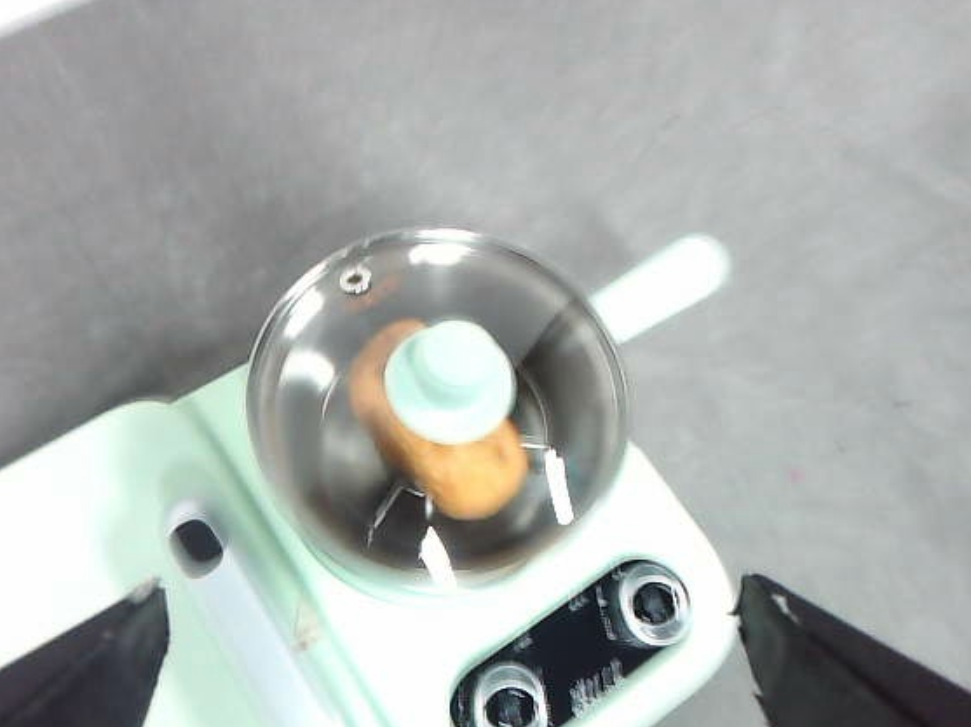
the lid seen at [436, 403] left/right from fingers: 0.008 m to the left
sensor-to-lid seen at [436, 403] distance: 0.289 m
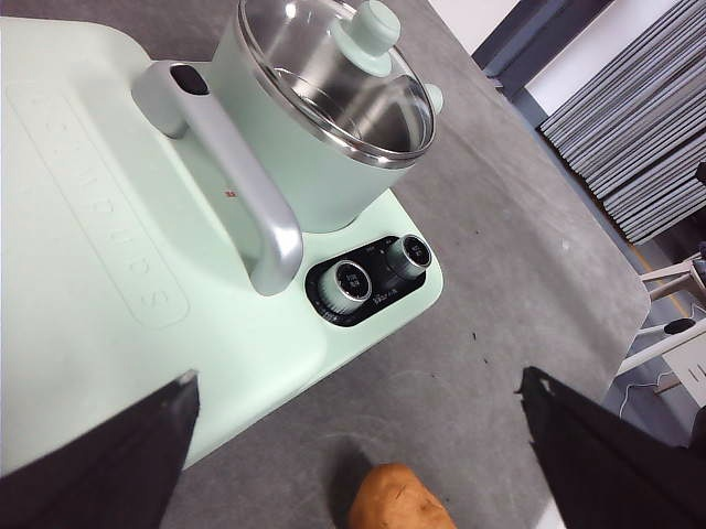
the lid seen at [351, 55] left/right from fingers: 0.007 m to the left
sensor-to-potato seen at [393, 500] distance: 0.300 m
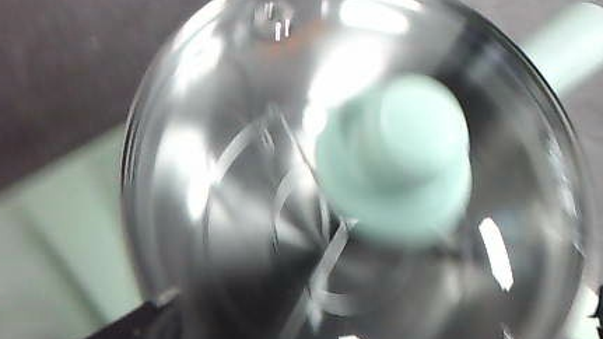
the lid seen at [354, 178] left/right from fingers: 0.011 m to the left
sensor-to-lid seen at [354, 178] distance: 0.178 m
